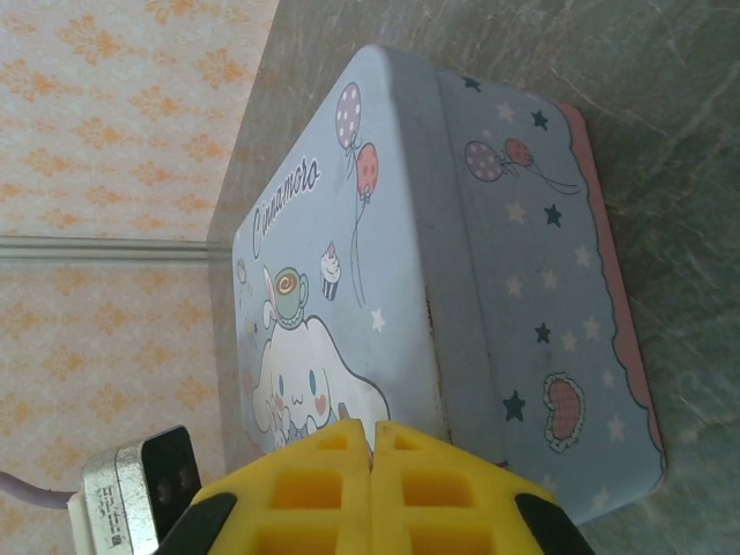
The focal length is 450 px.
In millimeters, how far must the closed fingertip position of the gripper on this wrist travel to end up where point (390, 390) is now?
13

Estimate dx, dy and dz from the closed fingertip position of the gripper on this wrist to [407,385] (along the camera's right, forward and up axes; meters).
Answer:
(0.007, 0.004, 0.011)

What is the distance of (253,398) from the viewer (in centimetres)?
20.3

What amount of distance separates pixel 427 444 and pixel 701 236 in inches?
3.60

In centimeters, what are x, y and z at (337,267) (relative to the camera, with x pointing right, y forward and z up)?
(-1.1, 12.6, 0.2)

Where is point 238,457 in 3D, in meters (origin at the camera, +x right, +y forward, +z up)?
(-0.179, 0.594, -0.242)

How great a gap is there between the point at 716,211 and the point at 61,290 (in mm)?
874

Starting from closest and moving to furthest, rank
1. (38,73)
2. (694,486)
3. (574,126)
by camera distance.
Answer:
(694,486) → (574,126) → (38,73)

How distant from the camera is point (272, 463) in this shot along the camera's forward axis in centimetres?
7.4

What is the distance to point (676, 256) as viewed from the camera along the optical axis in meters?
0.120

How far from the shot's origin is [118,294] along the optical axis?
778mm

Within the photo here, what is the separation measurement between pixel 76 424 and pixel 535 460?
77.7cm

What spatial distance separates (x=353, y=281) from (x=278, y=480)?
5.7 cm

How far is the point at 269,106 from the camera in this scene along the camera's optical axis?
45.3cm

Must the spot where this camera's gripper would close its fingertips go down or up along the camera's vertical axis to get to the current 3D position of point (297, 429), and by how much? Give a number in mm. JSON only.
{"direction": "down", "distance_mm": 19}

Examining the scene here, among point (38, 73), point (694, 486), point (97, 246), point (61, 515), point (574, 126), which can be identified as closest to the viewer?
point (694, 486)

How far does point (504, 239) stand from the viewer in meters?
0.111

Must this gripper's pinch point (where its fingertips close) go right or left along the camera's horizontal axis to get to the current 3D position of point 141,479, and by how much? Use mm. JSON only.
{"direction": "left", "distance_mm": 82}

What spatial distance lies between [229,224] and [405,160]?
576 millimetres

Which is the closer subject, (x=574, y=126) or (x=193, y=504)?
(x=193, y=504)

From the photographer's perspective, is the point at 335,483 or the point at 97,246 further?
the point at 97,246

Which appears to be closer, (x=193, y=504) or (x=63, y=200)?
(x=193, y=504)

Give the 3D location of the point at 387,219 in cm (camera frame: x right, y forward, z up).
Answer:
(0.3, 10.3, 1.2)

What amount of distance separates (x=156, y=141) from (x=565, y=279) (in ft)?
1.993

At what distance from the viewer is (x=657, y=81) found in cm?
12.4

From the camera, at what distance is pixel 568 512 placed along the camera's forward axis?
4.04 inches

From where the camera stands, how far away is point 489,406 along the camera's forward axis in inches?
3.76
